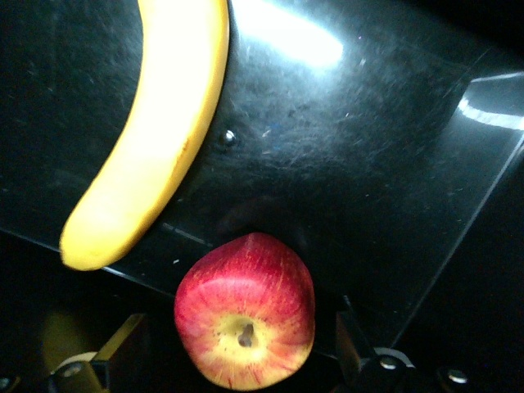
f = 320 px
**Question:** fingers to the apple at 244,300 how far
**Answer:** 1.4 in

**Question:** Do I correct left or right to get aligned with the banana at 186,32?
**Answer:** Left

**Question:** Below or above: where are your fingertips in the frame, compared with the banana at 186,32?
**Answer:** Below

